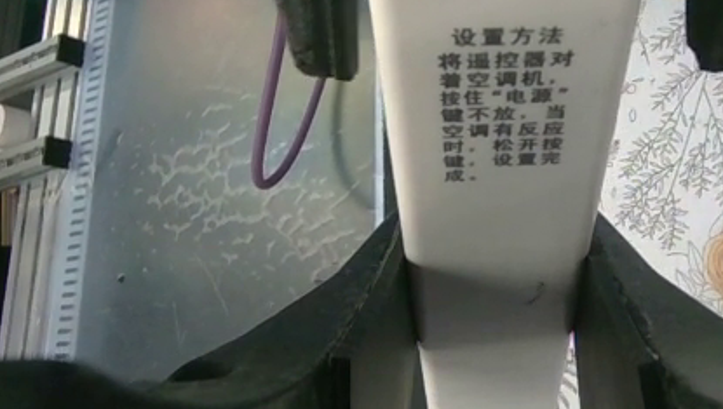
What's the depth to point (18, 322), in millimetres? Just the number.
801
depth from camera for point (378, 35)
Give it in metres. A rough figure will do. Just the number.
0.08
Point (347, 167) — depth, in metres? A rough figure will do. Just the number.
0.56
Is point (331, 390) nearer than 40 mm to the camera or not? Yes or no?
no
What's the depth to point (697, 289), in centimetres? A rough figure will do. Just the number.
39
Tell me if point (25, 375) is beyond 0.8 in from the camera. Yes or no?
yes
